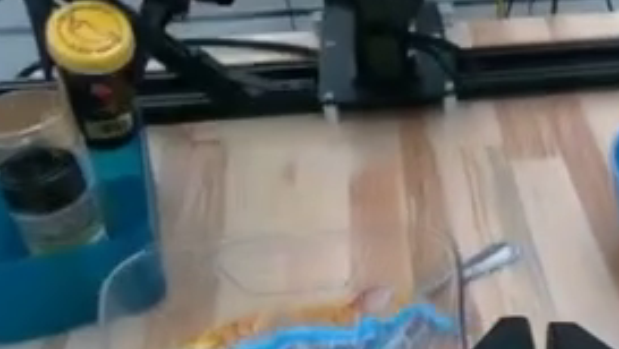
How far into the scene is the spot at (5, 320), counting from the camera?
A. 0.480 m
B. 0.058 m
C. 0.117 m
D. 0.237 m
A. 0.480 m
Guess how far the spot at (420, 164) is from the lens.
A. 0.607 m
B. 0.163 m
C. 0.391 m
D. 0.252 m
A. 0.607 m
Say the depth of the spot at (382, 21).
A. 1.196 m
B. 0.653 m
B. 0.653 m
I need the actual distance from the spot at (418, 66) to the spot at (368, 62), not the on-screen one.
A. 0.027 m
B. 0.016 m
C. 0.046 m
C. 0.046 m
